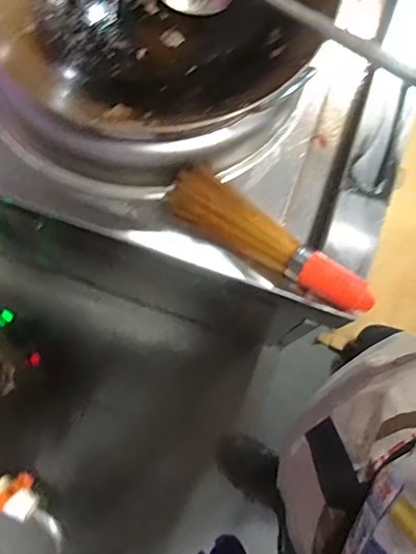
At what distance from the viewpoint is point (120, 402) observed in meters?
1.524

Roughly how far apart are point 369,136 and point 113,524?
1172 millimetres

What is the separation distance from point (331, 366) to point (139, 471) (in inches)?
23.26

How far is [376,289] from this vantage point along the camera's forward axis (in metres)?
1.563

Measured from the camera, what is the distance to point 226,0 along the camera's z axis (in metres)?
0.705

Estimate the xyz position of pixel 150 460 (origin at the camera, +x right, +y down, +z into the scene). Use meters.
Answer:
(-0.154, 0.494, 1.488)

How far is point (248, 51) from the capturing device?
0.754 meters

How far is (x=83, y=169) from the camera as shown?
2.586ft

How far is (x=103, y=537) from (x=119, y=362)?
1.441 feet

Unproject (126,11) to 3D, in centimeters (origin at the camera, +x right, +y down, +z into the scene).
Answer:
(-13.0, -42.8, 83.2)

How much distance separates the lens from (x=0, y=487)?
1065 mm

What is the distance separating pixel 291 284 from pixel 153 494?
3.187ft

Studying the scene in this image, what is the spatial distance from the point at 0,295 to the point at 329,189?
108.4cm

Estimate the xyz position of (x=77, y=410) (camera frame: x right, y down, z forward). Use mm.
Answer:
(-350, 357, 1486)

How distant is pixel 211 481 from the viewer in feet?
4.796

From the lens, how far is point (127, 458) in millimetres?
1484

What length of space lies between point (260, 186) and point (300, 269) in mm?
218

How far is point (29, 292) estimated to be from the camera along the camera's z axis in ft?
4.917
